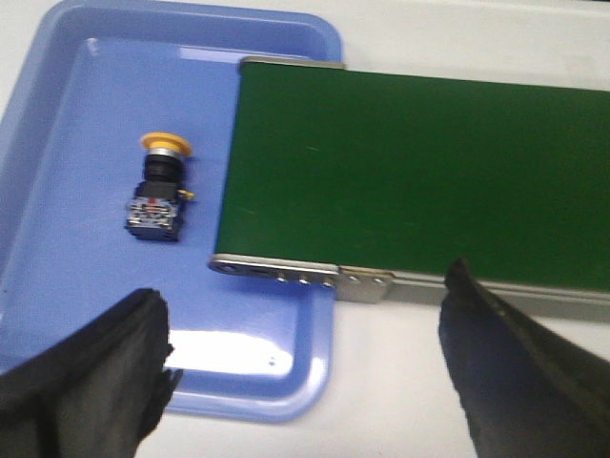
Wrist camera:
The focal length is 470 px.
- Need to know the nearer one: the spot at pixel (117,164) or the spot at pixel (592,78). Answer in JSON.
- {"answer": "spot at pixel (117,164)"}
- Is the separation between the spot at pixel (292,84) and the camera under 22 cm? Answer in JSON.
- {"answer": false}
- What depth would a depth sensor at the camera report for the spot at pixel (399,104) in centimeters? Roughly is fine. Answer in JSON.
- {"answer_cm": 33}
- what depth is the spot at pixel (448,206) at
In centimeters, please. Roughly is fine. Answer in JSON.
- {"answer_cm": 30}
